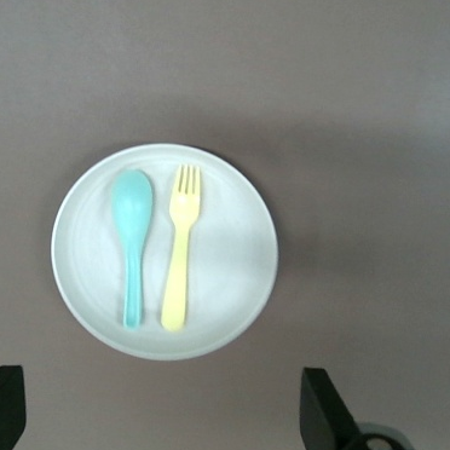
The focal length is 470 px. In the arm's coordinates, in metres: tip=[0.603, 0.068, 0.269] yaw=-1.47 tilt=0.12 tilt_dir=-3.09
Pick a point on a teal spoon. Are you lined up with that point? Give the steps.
Teal spoon: pixel (133, 194)
Spot straight below the gripper: (182, 230)
Offset right in the picture ≈ -0.040 m
Offset up in the picture ≈ 0.035 m
Picture right, in the arm's axes = (cos(yaw), sin(yaw)) = (cos(-1.47), sin(-1.47)) = (0.101, -0.995)
Picture up, in the arm's axes = (-sin(yaw), cos(yaw)) = (0.995, 0.101)
Move = offset right × picture right + offset up × picture up = -0.040 × (0.101, -0.995) + 0.035 × (0.995, 0.101) = (0.031, 0.043) m
New position = tip + move = (0.603, 0.068) + (0.031, 0.043) = (0.634, 0.111) m
Distance to move = √(0.031² + 0.043²) = 0.053 m
Lined up (within 0.02 m)? 0.053 ≥ 0.02, so no
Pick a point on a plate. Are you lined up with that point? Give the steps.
Plate: pixel (232, 242)
Spot straight below the gripper: (182, 230)
Offset right in the picture ≈ 0.045 m
Offset up in the picture ≈ -0.014 m
Picture right, in the arm's axes = (cos(yaw), sin(yaw)) = (cos(-1.47), sin(-1.47)) = (0.101, -0.995)
Picture up, in the arm's axes = (-sin(yaw), cos(yaw)) = (0.995, 0.101)
Move = offset right × picture right + offset up × picture up = 0.045 × (0.101, -0.995) + (-0.014) × (0.995, 0.101) = (-0.009, -0.046) m
New position = tip + move = (0.603, 0.068) + (-0.009, -0.046) = (0.594, 0.022) m
Distance to move = √((-0.009)² + (-0.046)²) = 0.047 m
Lined up (within 0.02 m)? 0.047 ≥ 0.02, so no
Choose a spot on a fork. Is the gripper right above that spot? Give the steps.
Fork: pixel (186, 188)
Spot straight below the gripper: (182, 230)
Offset right in the picture ≈ 0.005 m
Offset up in the picture ≈ 0.038 m
Picture right, in the arm's axes = (cos(yaw), sin(yaw)) = (cos(-1.47), sin(-1.47)) = (0.101, -0.995)
Picture up, in the arm's axes = (-sin(yaw), cos(yaw)) = (0.995, 0.101)
Move = offset right × picture right + offset up × picture up = 0.005 × (0.101, -0.995) + 0.038 × (0.995, 0.101) = (0.038, -0.001) m
New position = tip + move = (0.603, 0.068) + (0.038, -0.001) = (0.641, 0.067) m
Distance to move = √(0.038² + (-0.001)²) = 0.038 m
Lined up (within 0.02 m)? 0.038 ≥ 0.02, so no
